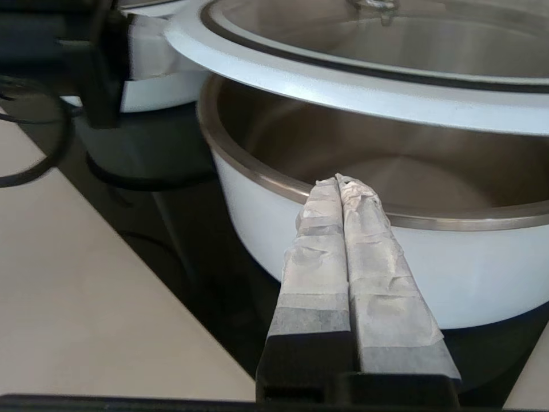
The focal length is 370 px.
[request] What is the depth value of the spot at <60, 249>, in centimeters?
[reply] 34.2
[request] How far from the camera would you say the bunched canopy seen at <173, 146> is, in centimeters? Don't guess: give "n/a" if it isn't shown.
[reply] n/a
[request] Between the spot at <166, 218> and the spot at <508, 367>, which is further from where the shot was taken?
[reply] spot at <166, 218>
